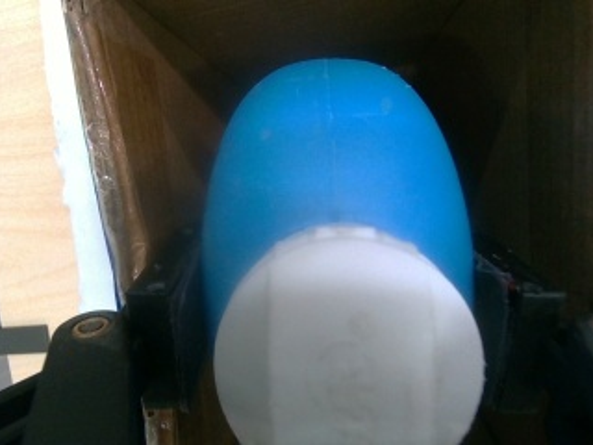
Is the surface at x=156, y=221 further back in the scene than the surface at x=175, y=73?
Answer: nope
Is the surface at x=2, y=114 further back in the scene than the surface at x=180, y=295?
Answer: yep
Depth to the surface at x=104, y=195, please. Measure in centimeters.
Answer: 8.2
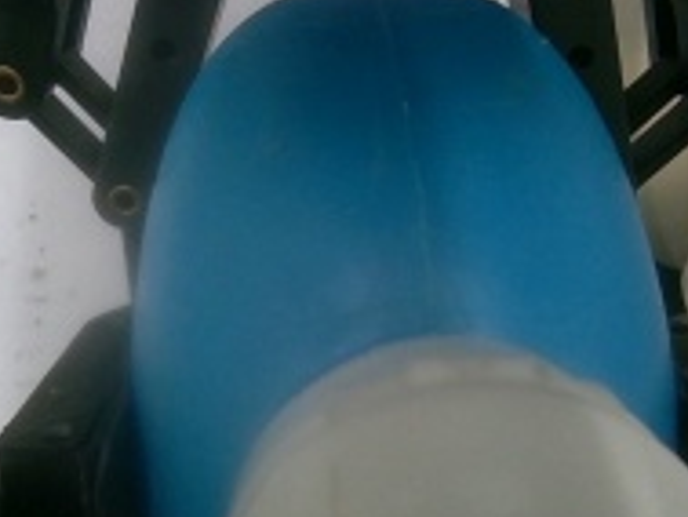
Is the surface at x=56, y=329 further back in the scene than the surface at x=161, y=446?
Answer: yep
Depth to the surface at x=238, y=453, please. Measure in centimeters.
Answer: 6.5
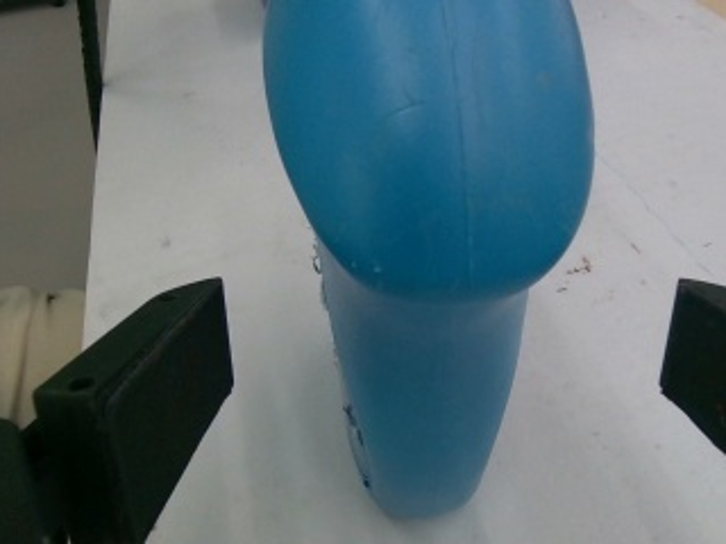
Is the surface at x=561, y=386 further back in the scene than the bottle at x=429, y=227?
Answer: yep
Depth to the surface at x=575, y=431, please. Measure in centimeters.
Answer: 19.2
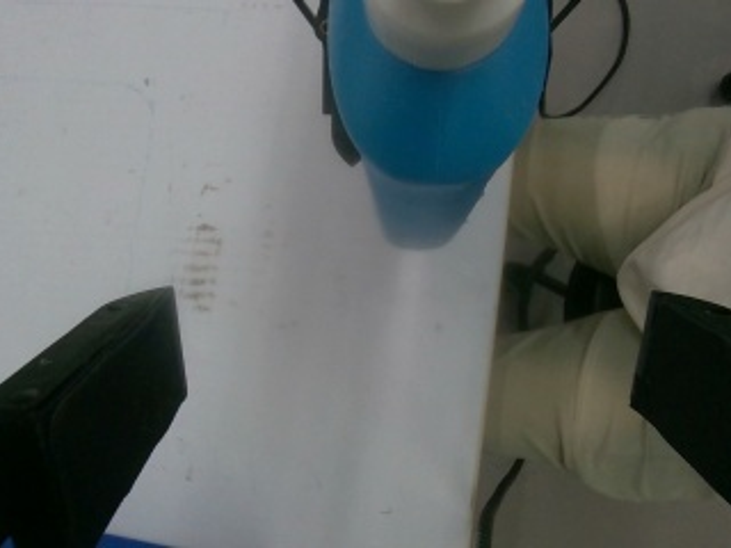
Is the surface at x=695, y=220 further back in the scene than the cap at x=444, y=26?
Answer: yep
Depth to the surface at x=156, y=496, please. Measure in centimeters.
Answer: 39.4
